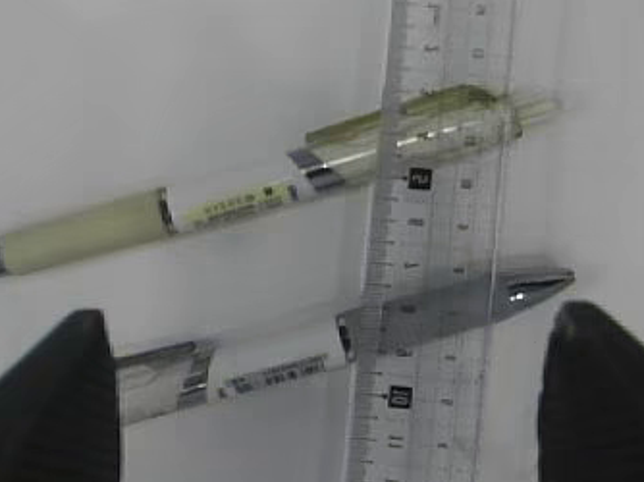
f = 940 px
### Which piece, right or left, would the grey pen at pixel column 349, row 334 land in if the picture were sliced top to bottom at a point between the grey pen at pixel column 349, row 334 and the green pen at pixel column 243, row 191?
(1) right
(2) left
(1)

### Rotate this picture by 180°. Which side is the grey pen at pixel column 349, row 334 on relative to the green pen at pixel column 243, row 191, right or left?
(1) right
(2) left
(2)

